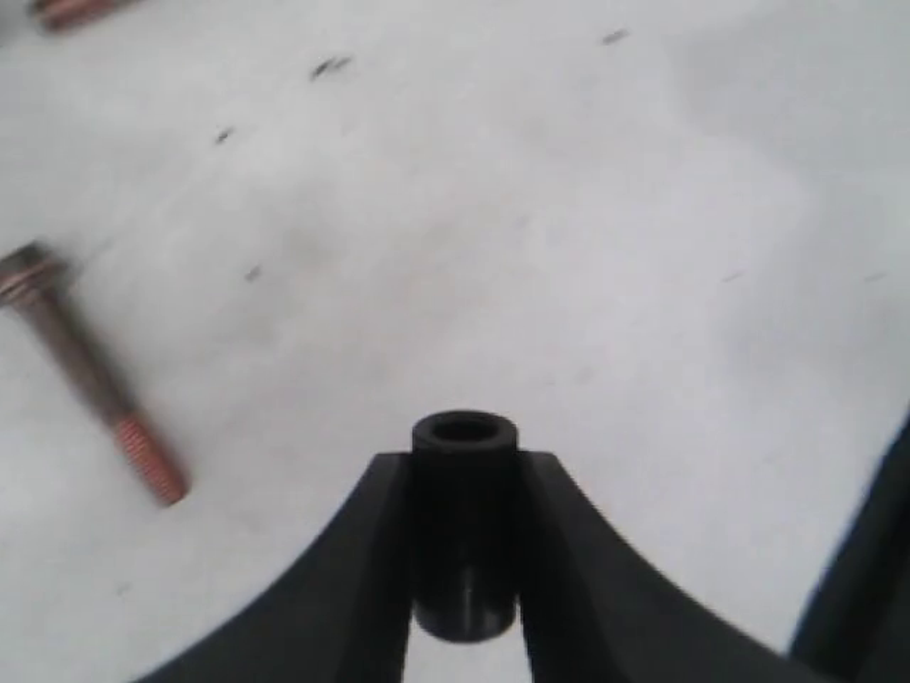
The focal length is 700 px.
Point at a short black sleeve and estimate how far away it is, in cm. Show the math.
Position in the image: (464, 548)
Opposite edges: (464, 410), (464, 642)
Size in the image = 642 - 410 = 232 px
Real size ~ 3.4 cm
Depth = focal length * real size / size in the image = 700 * 3.4 / 232 = 10.3 cm
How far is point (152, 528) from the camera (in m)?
0.196
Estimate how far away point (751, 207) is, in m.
0.312
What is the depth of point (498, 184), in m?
0.248
